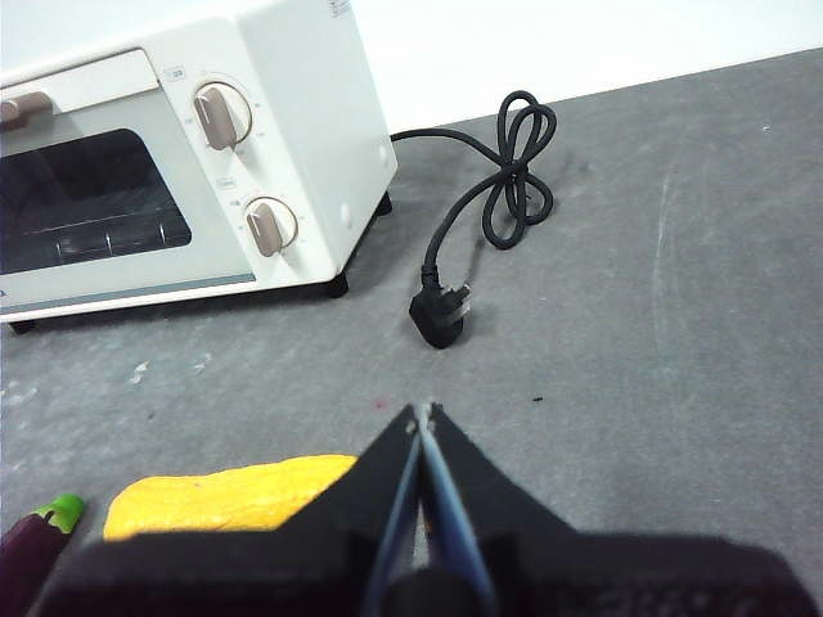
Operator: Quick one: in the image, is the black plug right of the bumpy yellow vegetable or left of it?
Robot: Right
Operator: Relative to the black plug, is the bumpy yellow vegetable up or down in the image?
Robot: Down
